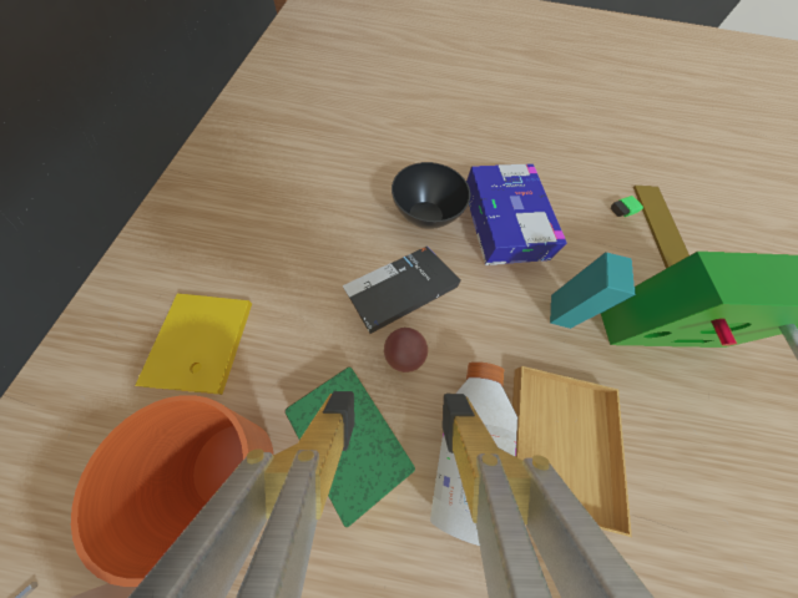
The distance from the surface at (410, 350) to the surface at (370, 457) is 3.4 in.
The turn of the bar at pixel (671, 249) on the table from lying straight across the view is 88 degrees.
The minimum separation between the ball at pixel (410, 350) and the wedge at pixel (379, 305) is 0.6 in.
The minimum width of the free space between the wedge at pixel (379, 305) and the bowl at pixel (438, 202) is 0.7 in.
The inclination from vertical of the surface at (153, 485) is 10 degrees.
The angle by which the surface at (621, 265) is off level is 0 degrees.
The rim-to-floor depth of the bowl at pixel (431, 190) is 1.5 in.
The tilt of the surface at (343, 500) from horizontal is 0 degrees.
